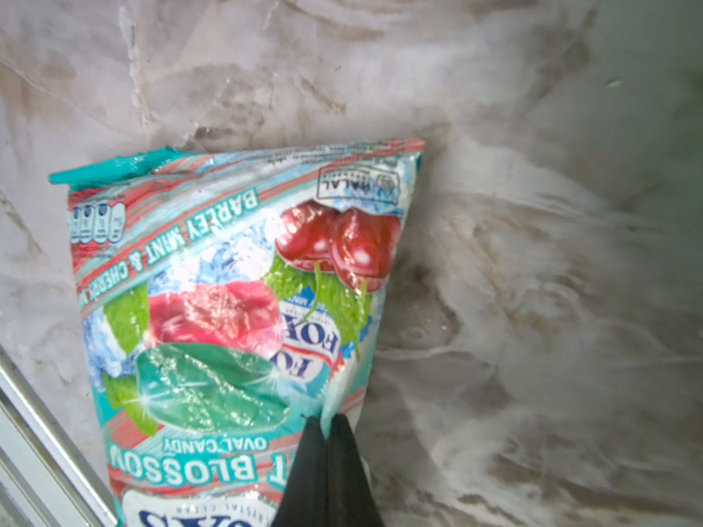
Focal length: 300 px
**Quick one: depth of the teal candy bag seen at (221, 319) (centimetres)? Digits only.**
8.2

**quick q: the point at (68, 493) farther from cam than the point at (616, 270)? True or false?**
true

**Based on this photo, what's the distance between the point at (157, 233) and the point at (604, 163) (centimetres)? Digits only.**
13.4

